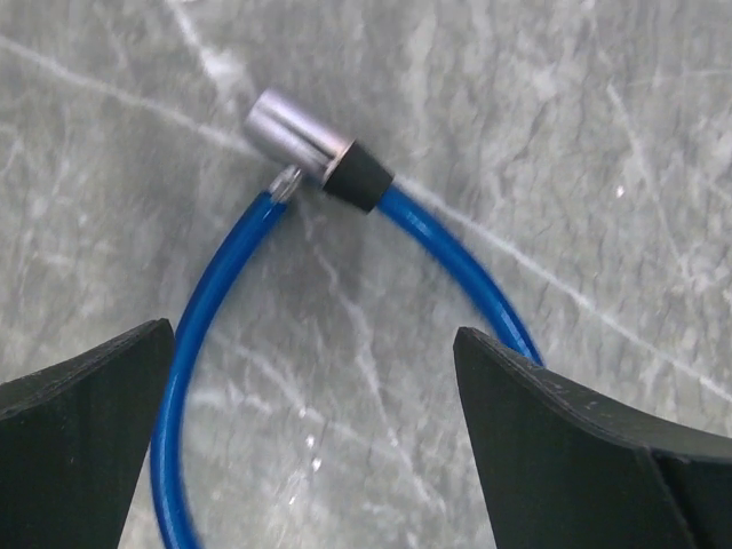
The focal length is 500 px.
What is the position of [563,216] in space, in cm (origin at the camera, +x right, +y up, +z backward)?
(8.6, 2.5, -22.3)

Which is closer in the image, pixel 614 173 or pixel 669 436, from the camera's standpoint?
pixel 669 436

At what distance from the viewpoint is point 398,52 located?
212mm

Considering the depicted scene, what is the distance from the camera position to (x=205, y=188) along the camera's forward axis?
0.206m

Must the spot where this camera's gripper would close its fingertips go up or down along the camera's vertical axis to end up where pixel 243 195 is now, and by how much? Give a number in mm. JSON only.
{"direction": "up", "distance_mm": 52}

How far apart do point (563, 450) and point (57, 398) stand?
3.48 inches

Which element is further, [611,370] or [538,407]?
[611,370]

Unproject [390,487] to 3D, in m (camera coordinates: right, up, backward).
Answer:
(0.011, -0.095, -0.220)

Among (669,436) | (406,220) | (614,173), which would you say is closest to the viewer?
(669,436)

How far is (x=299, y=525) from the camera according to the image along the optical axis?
21.6cm

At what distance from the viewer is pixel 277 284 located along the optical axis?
0.692 feet

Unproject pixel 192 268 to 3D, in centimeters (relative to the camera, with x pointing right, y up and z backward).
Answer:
(-7.4, 0.3, -20.7)

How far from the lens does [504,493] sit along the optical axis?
0.109 meters

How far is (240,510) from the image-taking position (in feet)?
0.700

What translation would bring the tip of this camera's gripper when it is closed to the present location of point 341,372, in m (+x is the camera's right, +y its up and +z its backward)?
(0.005, -0.024, -0.067)

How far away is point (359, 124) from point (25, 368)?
0.178 m

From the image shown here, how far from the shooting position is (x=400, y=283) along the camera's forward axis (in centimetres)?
21.7

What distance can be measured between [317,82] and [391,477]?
17.5cm

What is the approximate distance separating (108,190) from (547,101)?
193 millimetres

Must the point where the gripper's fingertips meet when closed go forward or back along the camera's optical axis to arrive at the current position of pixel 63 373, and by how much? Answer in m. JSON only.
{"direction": "back", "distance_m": 0.053}

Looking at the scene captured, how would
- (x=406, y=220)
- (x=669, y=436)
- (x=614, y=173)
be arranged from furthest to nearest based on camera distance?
(x=614, y=173) → (x=406, y=220) → (x=669, y=436)

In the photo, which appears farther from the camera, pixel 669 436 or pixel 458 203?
pixel 458 203

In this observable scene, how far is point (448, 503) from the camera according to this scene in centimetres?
22.3

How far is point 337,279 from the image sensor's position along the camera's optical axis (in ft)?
0.701

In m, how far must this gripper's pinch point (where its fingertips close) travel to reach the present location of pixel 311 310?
0.065

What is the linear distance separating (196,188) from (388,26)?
107mm
